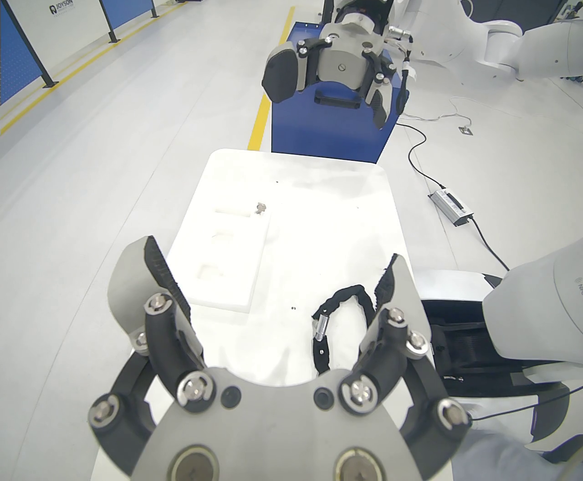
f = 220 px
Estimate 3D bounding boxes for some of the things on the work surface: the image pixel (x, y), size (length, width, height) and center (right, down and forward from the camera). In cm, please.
- white foam tray: [218, 268], [35.0, 19.2, 4.2], [-15.8, -0.9, 52.6] cm

